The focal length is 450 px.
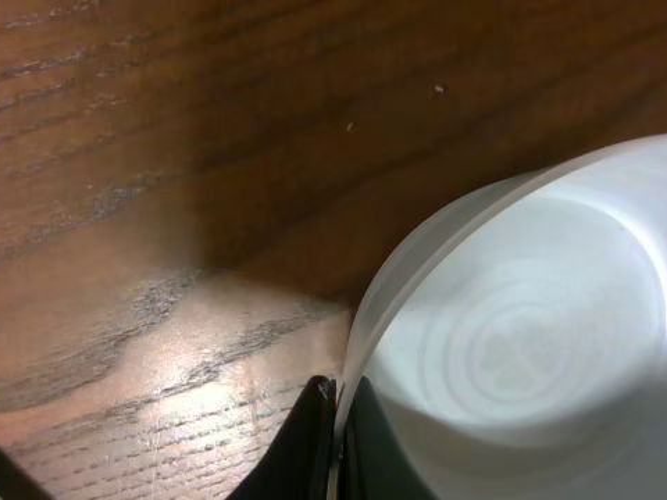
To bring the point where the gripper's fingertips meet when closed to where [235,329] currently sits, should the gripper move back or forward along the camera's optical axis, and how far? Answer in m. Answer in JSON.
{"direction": "forward", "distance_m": 0.024}

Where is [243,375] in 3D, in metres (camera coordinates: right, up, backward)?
(-0.024, -0.034, -0.123)

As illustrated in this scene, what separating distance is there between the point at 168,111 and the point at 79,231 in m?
0.036

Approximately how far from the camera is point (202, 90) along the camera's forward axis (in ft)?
0.335

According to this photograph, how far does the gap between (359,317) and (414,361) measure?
0.021m

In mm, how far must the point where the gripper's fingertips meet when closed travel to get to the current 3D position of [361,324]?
30

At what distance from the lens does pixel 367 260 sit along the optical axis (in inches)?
4.60

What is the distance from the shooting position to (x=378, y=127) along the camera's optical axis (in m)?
0.108

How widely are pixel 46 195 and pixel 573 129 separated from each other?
0.129 meters

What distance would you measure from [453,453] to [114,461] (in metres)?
0.096

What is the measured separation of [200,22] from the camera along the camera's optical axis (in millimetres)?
98

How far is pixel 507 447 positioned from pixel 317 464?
3.47 inches

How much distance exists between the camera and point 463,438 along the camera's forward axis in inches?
5.17

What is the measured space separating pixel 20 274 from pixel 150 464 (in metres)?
0.063

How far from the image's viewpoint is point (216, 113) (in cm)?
10.4

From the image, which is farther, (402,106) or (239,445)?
(239,445)

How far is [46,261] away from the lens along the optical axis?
10.9 centimetres

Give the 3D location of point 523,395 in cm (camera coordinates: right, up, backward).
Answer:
(5.5, -4.2, -13.1)

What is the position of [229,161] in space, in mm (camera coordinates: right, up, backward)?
(-25, 21, -107)

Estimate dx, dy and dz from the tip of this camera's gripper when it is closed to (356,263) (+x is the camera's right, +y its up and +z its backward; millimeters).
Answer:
(6, 31, -22)

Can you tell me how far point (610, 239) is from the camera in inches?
4.62

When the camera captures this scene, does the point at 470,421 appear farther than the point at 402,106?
Yes

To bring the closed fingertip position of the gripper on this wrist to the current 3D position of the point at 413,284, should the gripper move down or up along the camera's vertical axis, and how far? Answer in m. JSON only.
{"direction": "up", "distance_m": 0.026}

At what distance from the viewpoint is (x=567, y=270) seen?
4.69 inches
